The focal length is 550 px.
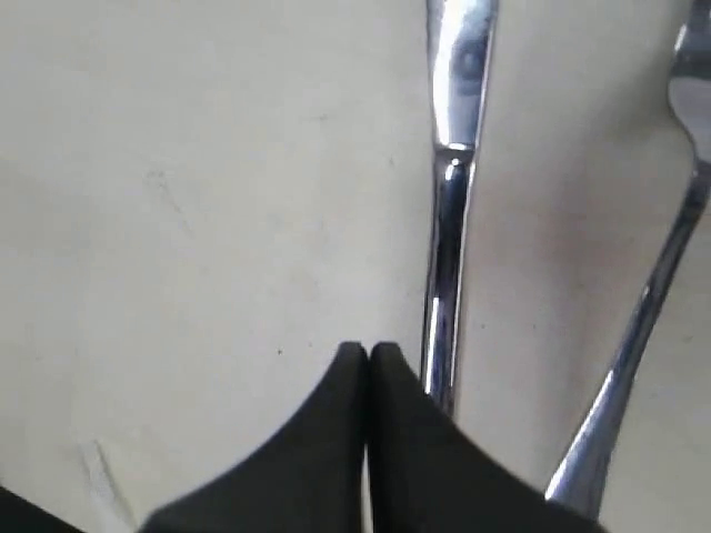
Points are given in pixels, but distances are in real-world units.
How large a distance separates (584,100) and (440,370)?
83 mm

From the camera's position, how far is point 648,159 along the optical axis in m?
0.128

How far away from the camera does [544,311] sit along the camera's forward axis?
147 millimetres

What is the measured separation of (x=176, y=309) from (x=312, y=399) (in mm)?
113

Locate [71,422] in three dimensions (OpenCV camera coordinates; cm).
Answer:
(-11.6, 7.3, 22.7)

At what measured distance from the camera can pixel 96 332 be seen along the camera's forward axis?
20.6cm

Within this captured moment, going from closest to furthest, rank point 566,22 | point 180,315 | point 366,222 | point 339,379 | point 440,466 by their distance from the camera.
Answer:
point 440,466, point 339,379, point 566,22, point 366,222, point 180,315

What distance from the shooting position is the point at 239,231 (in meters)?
0.171

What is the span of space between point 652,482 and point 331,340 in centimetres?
9.8

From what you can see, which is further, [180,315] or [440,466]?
[180,315]

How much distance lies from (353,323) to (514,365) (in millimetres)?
48

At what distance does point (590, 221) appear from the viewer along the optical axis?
0.136m

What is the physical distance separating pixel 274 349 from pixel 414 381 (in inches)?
3.59

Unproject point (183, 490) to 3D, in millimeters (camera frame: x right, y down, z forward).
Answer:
(-67, 97, 218)

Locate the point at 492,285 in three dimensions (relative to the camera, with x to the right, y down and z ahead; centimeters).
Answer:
(3.8, 1.1, 15.0)

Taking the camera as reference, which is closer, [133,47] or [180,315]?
[133,47]

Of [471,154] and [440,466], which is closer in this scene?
[440,466]

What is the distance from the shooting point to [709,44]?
0.384 ft

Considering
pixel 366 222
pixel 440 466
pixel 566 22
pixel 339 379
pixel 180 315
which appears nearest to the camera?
pixel 440 466

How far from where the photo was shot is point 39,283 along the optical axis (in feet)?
0.680

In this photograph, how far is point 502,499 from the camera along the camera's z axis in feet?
0.203

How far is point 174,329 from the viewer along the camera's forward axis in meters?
0.192

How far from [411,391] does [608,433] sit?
0.088 m
